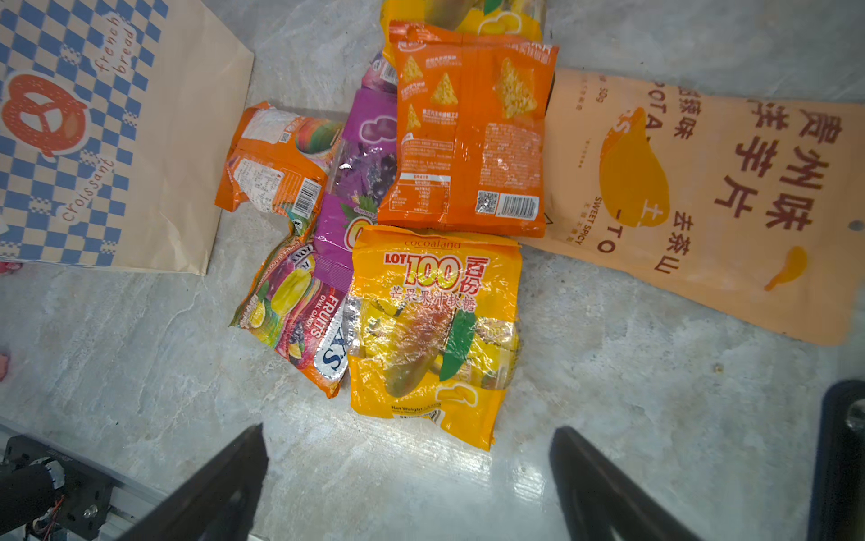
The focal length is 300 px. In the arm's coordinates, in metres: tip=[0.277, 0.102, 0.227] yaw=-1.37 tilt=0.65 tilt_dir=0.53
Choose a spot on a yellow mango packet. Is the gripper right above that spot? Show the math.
Yellow mango packet: pixel (430, 301)
Spot straight below the gripper: (450, 369)
Error right in the image ~ -0.016 m
Error up in the image ~ 0.049 m
Image right, in the arm's axes = (cos(yaw), sin(yaw)) = (cos(-1.37), sin(-1.37)) = (0.199, -0.980)
Image up, in the arm's axes = (-sin(yaw), cos(yaw)) = (0.980, 0.199)
Move = error right * image right + error up * image up = -0.016 * (0.199, -0.980) + 0.049 * (0.980, 0.199) = (0.045, 0.025) m
Goal = tip + move = (0.277, 0.102) + (0.045, 0.025) = (0.322, 0.127) m
Distance to move = sqrt(0.045**2 + 0.025**2) = 0.051 m
Lined up (within 0.02 m)? 0.051 >= 0.02, so no
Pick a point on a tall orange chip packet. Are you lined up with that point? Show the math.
Tall orange chip packet: pixel (475, 83)
Spot straight below the gripper: (450, 369)
Error right in the image ~ 0.025 m
Error up in the image ~ 0.195 m
Image right, in the arm's axes = (cos(yaw), sin(yaw)) = (cos(-1.37), sin(-1.37)) = (0.199, -0.980)
Image up, in the arm's axes = (-sin(yaw), cos(yaw)) = (0.980, 0.199)
Move = error right * image right + error up * image up = 0.025 * (0.199, -0.980) + 0.195 * (0.980, 0.199) = (0.196, 0.014) m
Goal = tip + move = (0.277, 0.102) + (0.196, 0.014) = (0.473, 0.116) m
Distance to move = sqrt(0.196**2 + 0.014**2) = 0.196 m
Lined up (within 0.02 m)? 0.196 >= 0.02, so no
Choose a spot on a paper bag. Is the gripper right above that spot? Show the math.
Paper bag: pixel (124, 81)
Spot straight below the gripper: (450, 369)
Error right in the image ~ -0.273 m
Error up in the image ~ 0.229 m
Image right, in the arm's axes = (cos(yaw), sin(yaw)) = (cos(-1.37), sin(-1.37)) = (0.199, -0.980)
Image up, in the arm's axes = (-sin(yaw), cos(yaw)) = (0.980, 0.199)
Move = error right * image right + error up * image up = -0.273 * (0.199, -0.980) + 0.229 * (0.980, 0.199) = (0.170, 0.313) m
Goal = tip + move = (0.277, 0.102) + (0.170, 0.313) = (0.447, 0.415) m
Distance to move = sqrt(0.170**2 + 0.313**2) = 0.356 m
Lined up (within 0.02 m)? 0.356 >= 0.02, so no
